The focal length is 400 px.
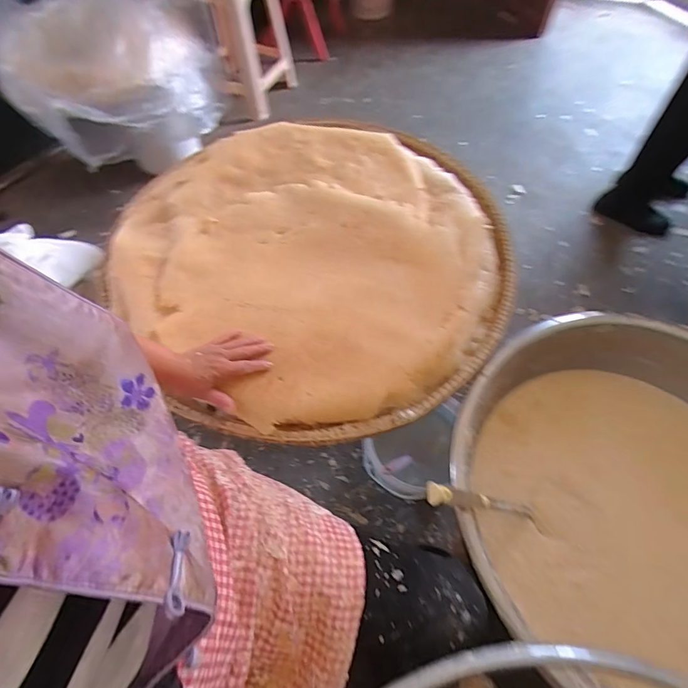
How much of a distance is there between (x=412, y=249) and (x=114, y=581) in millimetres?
677

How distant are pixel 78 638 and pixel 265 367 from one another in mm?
436

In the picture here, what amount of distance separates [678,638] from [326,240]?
83.6 cm

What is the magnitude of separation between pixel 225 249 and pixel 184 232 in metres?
0.10

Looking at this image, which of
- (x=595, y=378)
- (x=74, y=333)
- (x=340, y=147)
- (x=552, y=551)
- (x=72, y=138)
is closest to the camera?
(x=74, y=333)

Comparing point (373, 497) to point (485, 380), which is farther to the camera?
point (373, 497)

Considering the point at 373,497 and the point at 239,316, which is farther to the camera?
the point at 373,497

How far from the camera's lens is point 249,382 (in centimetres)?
61.7

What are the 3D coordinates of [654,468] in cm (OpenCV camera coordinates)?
(52.0, 20.8, 67.5)

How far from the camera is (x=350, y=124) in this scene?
97.4cm

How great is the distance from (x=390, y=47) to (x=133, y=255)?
2088 millimetres

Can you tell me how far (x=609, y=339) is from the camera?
0.71 m

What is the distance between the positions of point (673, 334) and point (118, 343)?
2.621 ft

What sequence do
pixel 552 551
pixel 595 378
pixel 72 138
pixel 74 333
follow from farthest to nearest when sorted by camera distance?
pixel 72 138 → pixel 595 378 → pixel 552 551 → pixel 74 333

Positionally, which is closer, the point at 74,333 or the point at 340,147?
the point at 74,333

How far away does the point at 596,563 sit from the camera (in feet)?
2.07

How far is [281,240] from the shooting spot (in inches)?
32.10

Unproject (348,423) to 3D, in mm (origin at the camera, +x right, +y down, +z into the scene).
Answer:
(7, 121, 611)

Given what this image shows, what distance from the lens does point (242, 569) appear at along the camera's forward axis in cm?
42.7

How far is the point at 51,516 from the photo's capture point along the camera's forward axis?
7.36 inches

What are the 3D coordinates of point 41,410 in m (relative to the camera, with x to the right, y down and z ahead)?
(-0.160, 0.035, 0.213)

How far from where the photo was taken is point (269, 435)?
60.4 centimetres

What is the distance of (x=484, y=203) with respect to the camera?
0.85 m
